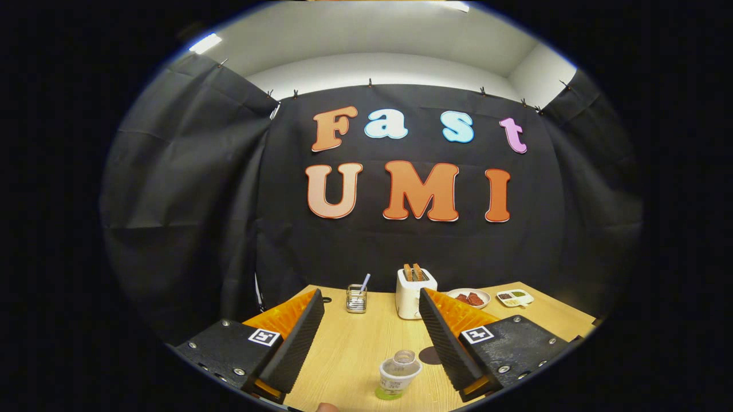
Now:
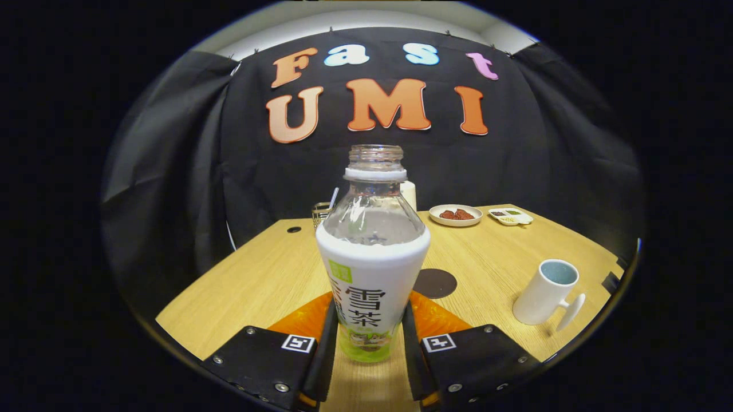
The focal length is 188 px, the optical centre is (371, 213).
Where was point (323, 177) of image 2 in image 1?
[356, 258]
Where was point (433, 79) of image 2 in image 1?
[466, 162]
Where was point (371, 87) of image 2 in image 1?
[408, 172]
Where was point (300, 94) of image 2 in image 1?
[340, 167]
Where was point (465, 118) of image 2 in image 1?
[491, 206]
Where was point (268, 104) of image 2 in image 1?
[307, 170]
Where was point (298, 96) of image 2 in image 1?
[337, 170]
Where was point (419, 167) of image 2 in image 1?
[442, 256]
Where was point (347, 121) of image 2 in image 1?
[383, 207]
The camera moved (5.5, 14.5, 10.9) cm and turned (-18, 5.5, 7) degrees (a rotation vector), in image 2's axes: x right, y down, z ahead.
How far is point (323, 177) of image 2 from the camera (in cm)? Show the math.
In image 1: (356, 258)
Lens distortion: too large to triangulate
Estimated depth ~ 77.3 cm
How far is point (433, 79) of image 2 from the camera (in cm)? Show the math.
In image 1: (466, 162)
Lens distortion: too large to triangulate
Estimated depth ~ 63.5 cm
